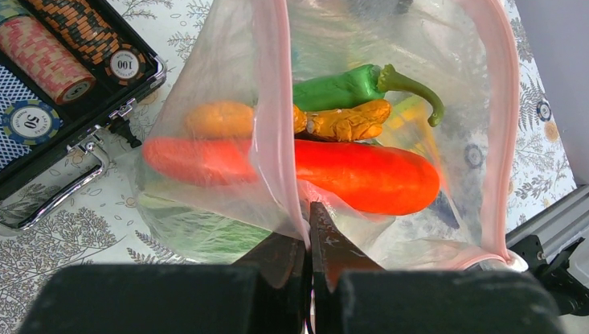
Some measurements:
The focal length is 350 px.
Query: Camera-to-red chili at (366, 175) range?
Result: 6.5 inches
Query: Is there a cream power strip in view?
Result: No
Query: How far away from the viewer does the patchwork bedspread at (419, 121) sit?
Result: I don't see any patchwork bedspread in this image.
